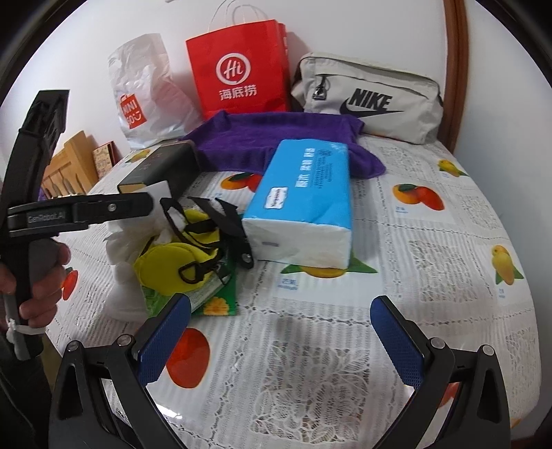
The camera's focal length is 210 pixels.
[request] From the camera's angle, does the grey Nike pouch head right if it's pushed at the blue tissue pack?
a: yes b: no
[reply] b
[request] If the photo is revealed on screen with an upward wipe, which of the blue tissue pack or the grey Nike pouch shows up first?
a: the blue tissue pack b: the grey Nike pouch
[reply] a
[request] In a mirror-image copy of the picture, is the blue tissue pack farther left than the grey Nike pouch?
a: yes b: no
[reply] b
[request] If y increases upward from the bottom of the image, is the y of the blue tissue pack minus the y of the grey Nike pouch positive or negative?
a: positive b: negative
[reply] b
